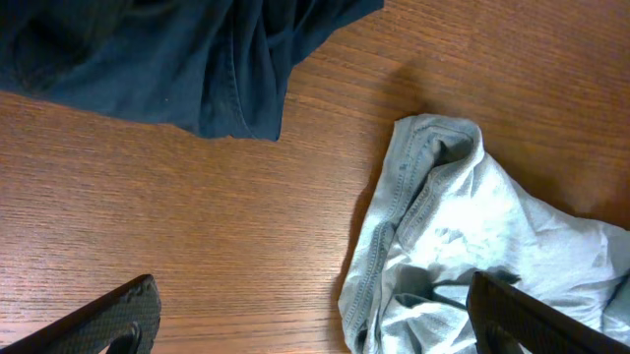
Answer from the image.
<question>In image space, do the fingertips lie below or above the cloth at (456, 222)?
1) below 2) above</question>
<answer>1</answer>
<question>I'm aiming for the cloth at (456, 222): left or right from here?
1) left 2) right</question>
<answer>2</answer>
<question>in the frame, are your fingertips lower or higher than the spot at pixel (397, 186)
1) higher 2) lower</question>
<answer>2</answer>
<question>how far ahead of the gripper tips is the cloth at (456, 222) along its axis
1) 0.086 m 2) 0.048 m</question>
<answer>1</answer>
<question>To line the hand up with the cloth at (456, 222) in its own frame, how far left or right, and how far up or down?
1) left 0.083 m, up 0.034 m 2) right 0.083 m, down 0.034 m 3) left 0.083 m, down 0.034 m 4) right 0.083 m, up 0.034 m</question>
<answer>2</answer>
